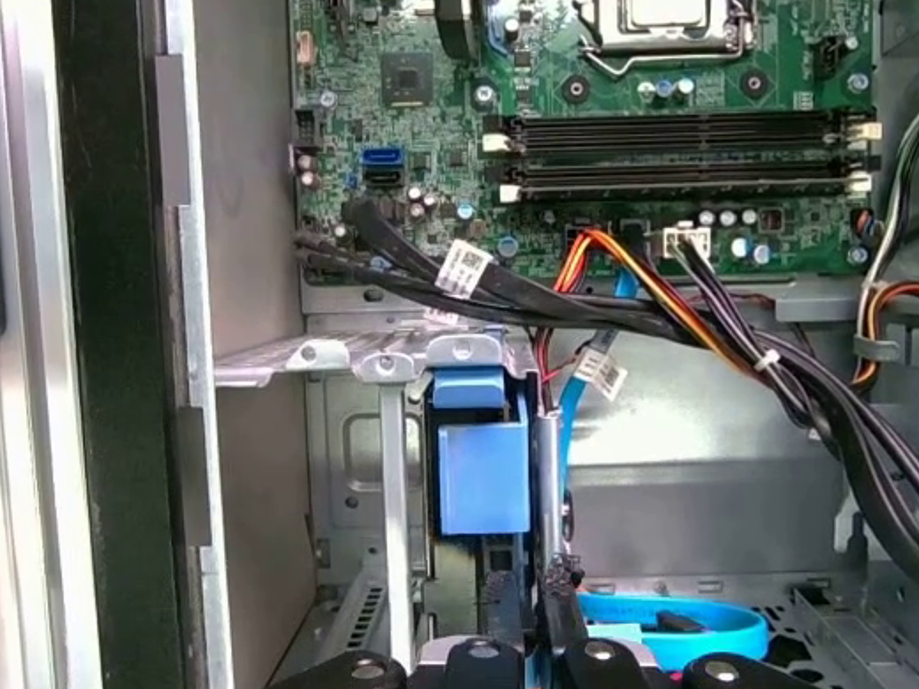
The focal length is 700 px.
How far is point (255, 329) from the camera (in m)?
0.249
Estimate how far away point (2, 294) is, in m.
0.321
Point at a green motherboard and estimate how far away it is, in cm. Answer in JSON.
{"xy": [382, 89], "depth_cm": 29.5}
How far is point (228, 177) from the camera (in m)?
0.229
